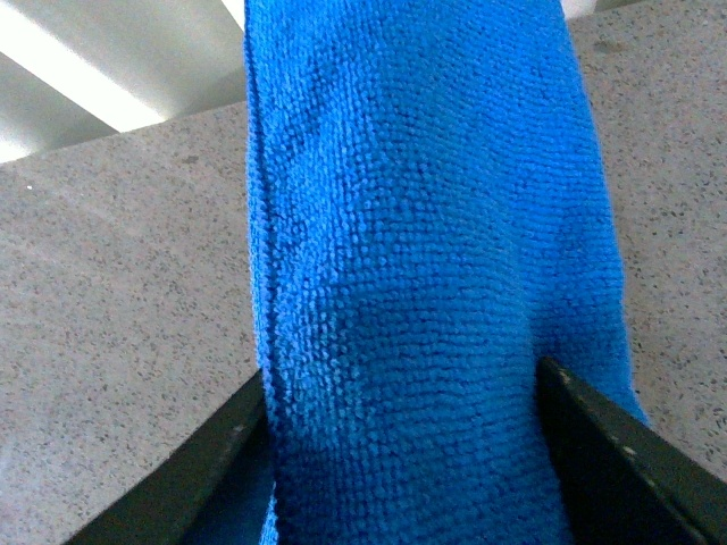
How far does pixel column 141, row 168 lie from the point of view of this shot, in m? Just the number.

0.343

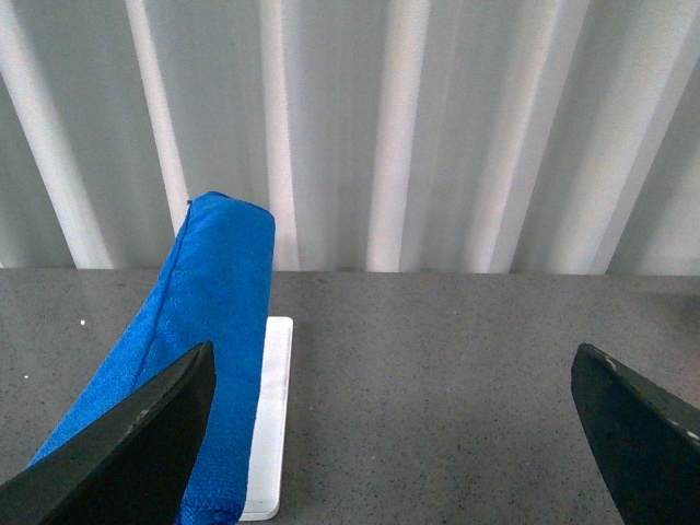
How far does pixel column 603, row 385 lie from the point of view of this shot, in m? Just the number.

0.089

